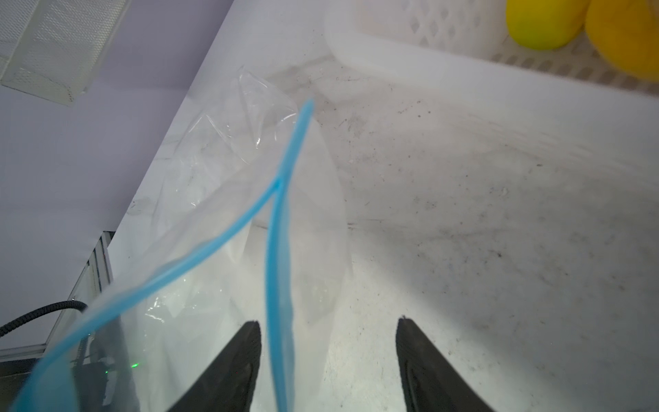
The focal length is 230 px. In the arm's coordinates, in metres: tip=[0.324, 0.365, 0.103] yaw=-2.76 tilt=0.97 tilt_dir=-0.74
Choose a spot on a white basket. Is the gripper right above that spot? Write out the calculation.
White basket: pixel (575, 112)
Spot straight below the gripper: (387, 315)
Offset right in the picture ≈ 0.084 m
Offset up in the picture ≈ 0.049 m
Picture right, in the arm's axes = (cos(yaw), sin(yaw)) = (cos(-2.76), sin(-2.76)) = (-0.928, -0.372)
Picture up, in the arm's axes = (-sin(yaw), cos(yaw)) = (0.372, -0.928)
Move = offset right · picture right + offset up · picture up = 0.084 · (-0.928, -0.372) + 0.049 · (0.372, -0.928) = (-0.060, -0.077) m
Goal = tip + move = (0.324, 0.365) + (-0.060, -0.077) = (0.264, 0.288) m
Length of the move = √((-0.060)² + (-0.077)²) = 0.098 m
Lined up (within 0.02 m)? 0.098 ≥ 0.02, so no
